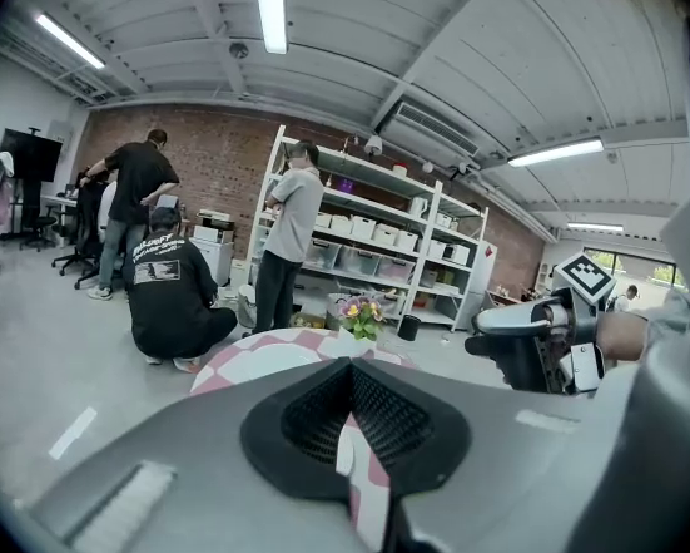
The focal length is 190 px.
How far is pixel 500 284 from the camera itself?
3579mm

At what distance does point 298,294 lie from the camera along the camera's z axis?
7.489 feet

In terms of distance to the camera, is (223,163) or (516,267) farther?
(516,267)

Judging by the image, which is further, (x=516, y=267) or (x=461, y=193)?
(x=516, y=267)

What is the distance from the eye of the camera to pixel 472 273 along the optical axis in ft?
8.184

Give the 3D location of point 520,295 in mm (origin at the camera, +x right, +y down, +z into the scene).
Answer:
(4559, 528, 3860)

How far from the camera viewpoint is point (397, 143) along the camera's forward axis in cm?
237.9

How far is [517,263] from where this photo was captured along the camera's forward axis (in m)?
3.647

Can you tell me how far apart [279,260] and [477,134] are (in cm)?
297.6

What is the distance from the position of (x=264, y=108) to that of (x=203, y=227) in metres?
1.853

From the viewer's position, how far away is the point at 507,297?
277.9cm

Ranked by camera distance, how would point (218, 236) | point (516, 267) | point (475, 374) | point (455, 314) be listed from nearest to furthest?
1. point (475, 374)
2. point (218, 236)
3. point (455, 314)
4. point (516, 267)

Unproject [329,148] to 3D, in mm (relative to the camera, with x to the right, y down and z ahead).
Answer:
(-217, -1797, 2343)

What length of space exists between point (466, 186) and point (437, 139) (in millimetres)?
1340

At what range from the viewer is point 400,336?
215.5cm

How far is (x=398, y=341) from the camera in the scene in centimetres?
202.7

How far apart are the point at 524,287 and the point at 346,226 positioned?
16.765ft

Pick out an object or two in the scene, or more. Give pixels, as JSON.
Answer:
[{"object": "ceiling tube", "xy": [269, 1]}]
